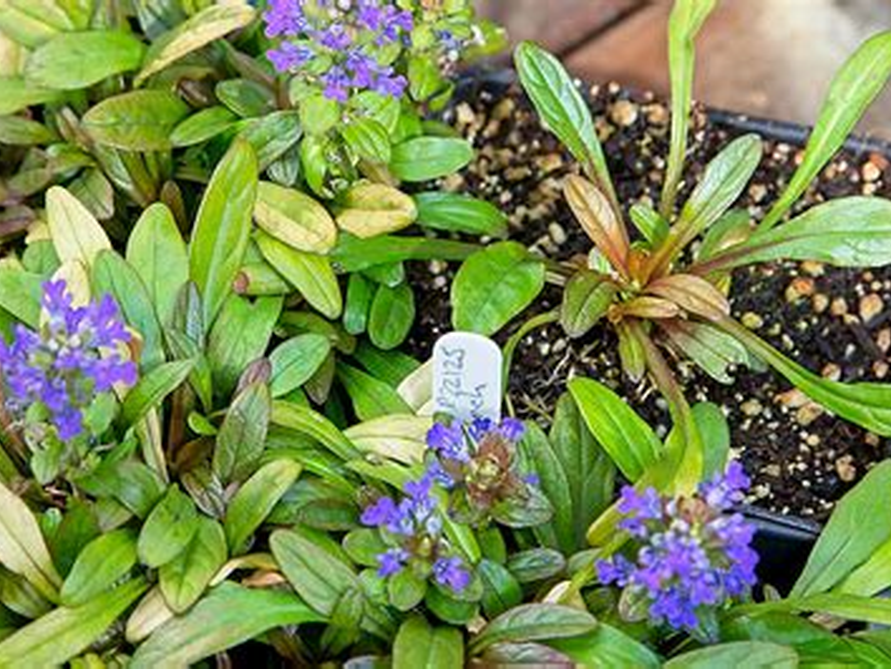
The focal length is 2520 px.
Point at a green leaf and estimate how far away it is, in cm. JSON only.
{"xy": [841, 111], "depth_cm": 51.0}
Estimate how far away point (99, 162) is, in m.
0.538
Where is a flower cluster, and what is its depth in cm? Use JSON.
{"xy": [685, 549], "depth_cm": 42.8}
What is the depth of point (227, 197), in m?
0.498
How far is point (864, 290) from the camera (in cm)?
55.0
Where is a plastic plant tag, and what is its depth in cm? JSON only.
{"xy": [466, 375], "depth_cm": 47.8}
